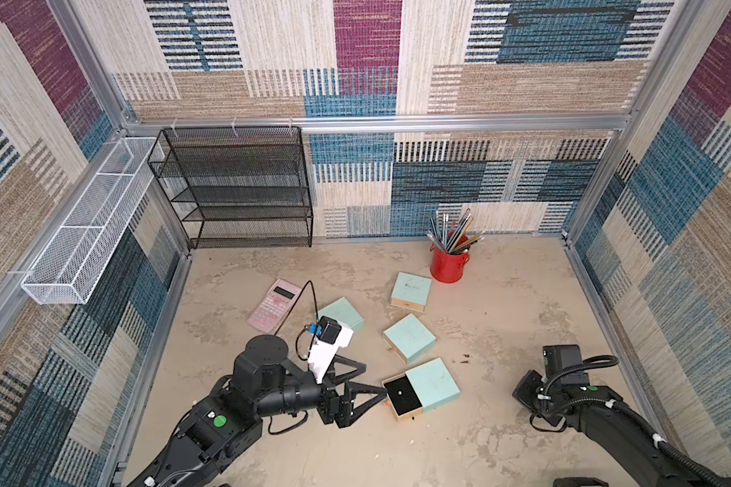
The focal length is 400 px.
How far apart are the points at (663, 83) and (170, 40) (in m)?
1.04
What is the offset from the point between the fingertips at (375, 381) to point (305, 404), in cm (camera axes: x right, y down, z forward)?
-10.3, 1.5, -6.8
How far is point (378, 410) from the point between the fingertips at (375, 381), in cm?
26.8
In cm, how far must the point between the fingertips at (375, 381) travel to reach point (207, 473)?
27.8
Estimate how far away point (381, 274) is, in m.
1.16
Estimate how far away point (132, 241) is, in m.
0.99
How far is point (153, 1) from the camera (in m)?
0.76
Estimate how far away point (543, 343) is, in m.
1.01
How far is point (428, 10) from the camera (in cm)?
78.3
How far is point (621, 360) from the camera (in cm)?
102.1
